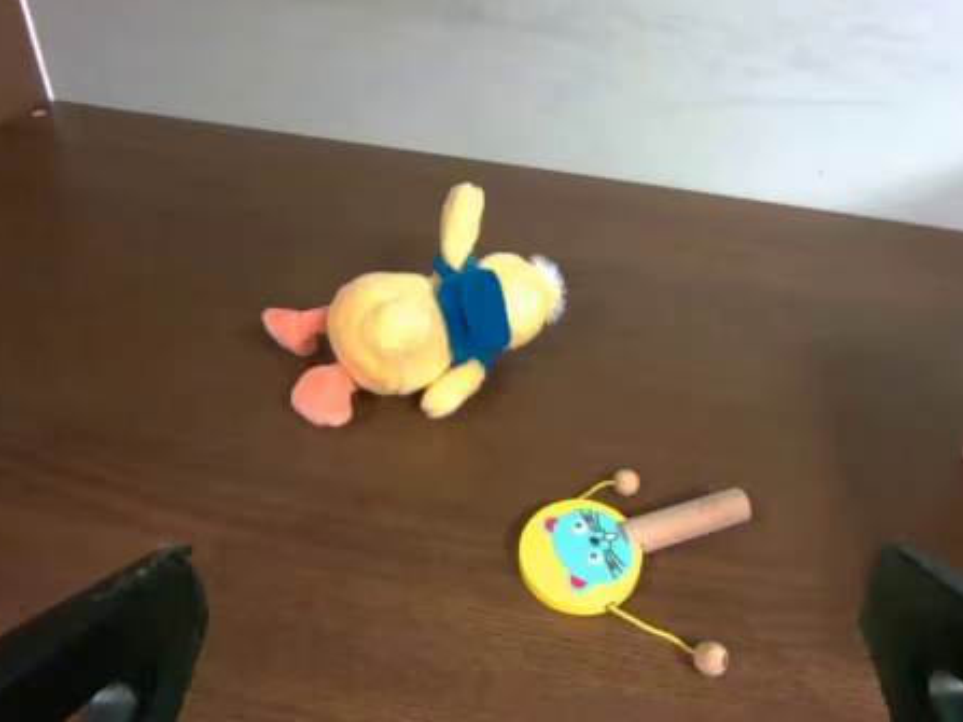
Question: Would you say the yellow cat-face rattle drum near column 582, row 546 sits to the left of the gripper? Reply YES or NO.
Answer: NO.

Question: Should the gripper move to the right or to the left in order to pull away from the wooden handle near column 677, row 524?
Answer: Left.

